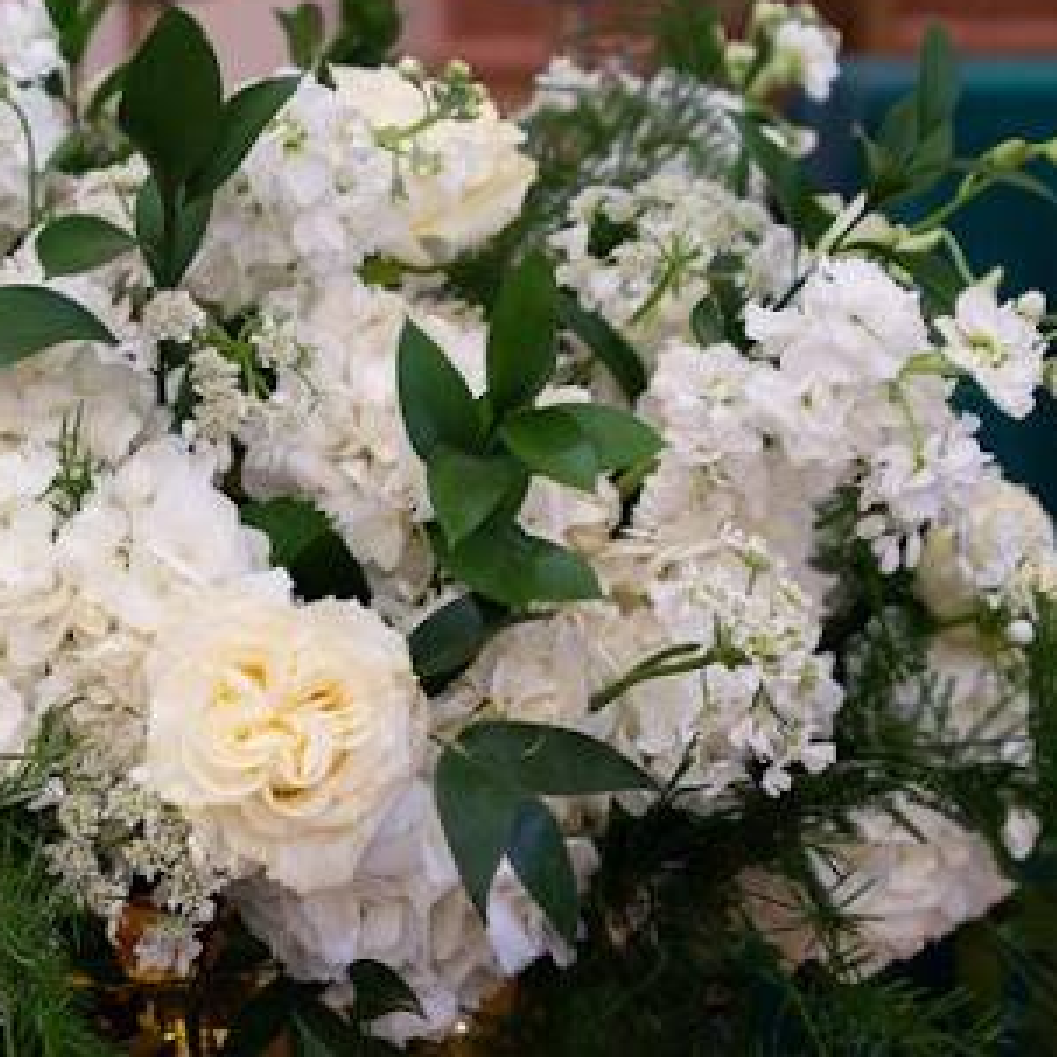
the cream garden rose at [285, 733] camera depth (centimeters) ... 126.6
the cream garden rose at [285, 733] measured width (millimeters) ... 86
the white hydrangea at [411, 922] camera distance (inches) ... 52.5
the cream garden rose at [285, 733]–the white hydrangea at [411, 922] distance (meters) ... 0.101
